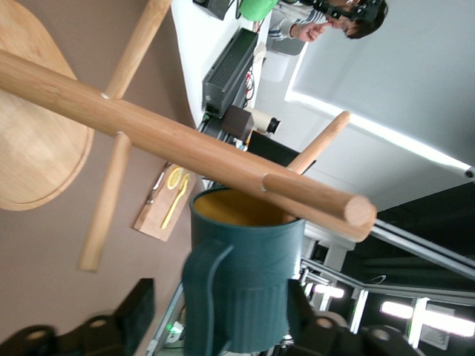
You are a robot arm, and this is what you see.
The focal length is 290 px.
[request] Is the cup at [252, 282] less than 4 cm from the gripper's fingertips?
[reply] yes
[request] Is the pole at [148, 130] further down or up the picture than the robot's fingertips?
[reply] up
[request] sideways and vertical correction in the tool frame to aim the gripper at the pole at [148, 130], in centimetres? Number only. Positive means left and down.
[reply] (4.2, -9.1)
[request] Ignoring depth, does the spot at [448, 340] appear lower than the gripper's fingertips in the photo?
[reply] yes
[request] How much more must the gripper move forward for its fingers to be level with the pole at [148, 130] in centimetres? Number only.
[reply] 0.9
